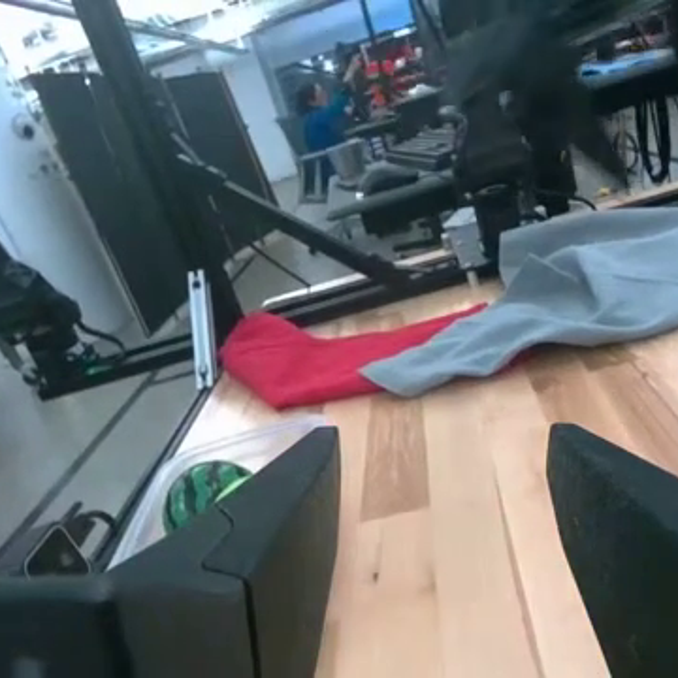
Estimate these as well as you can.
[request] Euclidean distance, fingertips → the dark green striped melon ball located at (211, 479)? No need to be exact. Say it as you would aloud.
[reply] twenty-nine centimetres
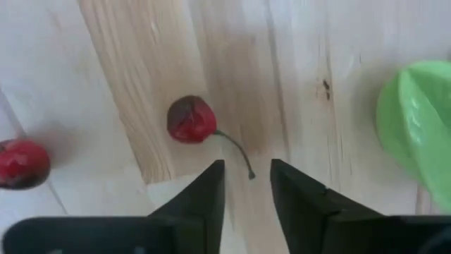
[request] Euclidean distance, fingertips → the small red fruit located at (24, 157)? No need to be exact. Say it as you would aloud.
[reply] nine centimetres
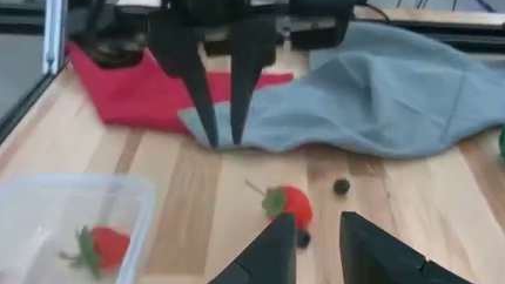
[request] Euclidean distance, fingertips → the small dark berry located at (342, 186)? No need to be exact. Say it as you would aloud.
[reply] twenty-six centimetres
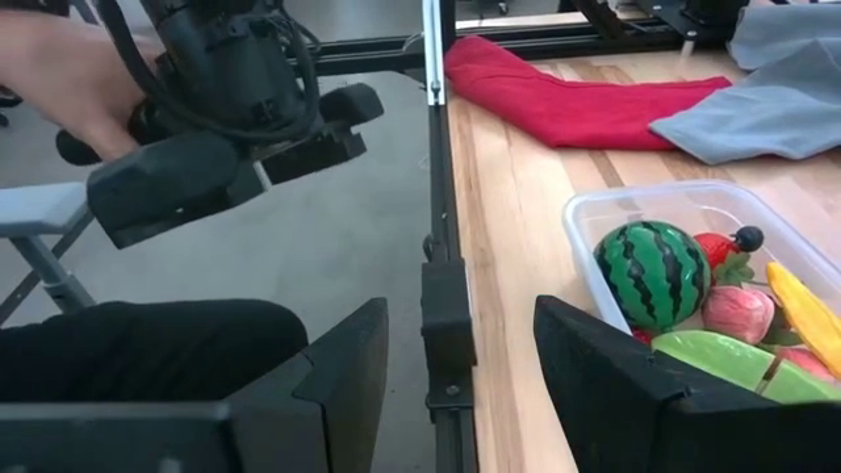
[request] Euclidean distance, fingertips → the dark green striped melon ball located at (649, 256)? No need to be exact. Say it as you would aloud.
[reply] fifteen centimetres
